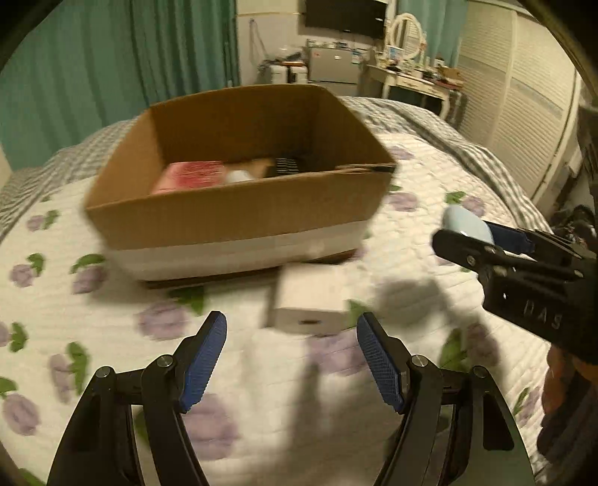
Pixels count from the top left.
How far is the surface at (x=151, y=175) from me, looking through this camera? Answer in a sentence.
I'd say 220 millimetres.
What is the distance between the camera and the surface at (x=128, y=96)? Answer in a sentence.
The camera is 1165 millimetres from the surface at (x=128, y=96).
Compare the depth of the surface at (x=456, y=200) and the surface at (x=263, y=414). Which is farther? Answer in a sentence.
The surface at (x=456, y=200) is the more distant one.
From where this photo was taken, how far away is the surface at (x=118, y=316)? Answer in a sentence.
I'd say 151 millimetres.
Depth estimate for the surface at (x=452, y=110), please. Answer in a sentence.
It's roughly 1474 millimetres from the lens.
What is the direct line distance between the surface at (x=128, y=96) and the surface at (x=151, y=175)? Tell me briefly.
1923 millimetres
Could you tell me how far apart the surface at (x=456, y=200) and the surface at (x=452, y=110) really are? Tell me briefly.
2239 millimetres or so.
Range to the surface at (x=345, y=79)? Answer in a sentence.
It's roughly 1383 millimetres from the lens.
